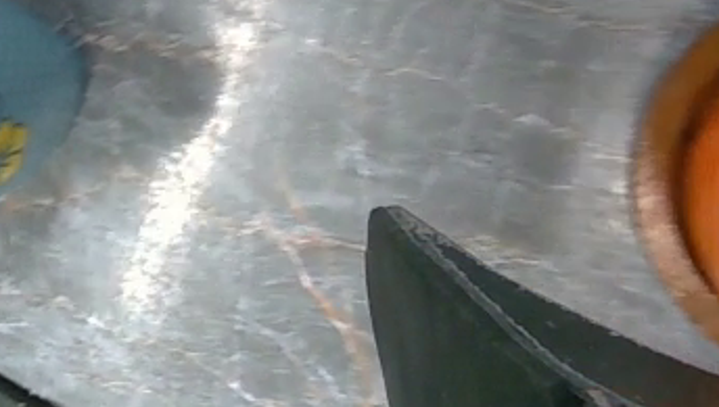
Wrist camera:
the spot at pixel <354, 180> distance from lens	287 mm
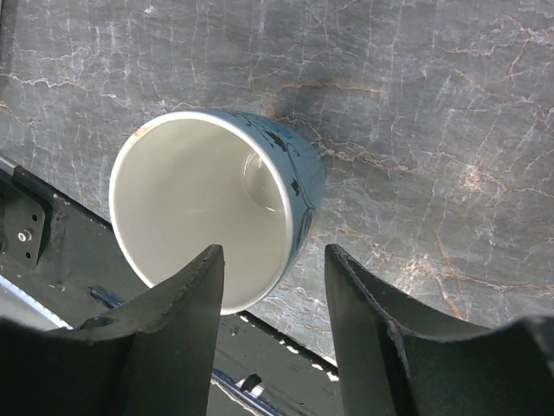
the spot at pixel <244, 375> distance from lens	287 mm
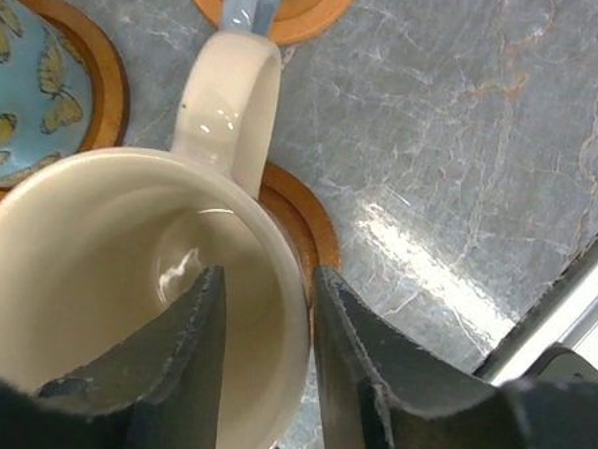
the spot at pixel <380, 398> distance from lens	69 mm
